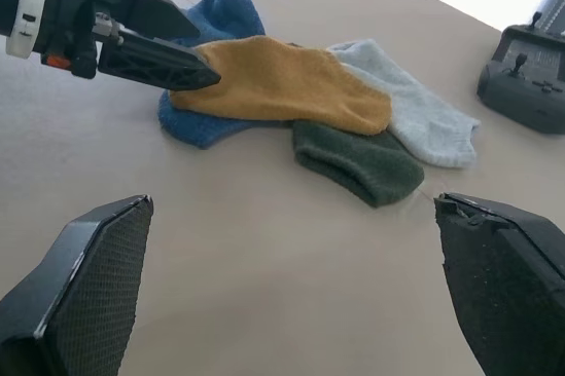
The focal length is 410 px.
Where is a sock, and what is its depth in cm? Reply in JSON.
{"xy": [435, 130], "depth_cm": 31.6}
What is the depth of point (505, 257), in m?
0.070
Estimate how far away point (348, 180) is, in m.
0.265
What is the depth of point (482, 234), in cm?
7.8
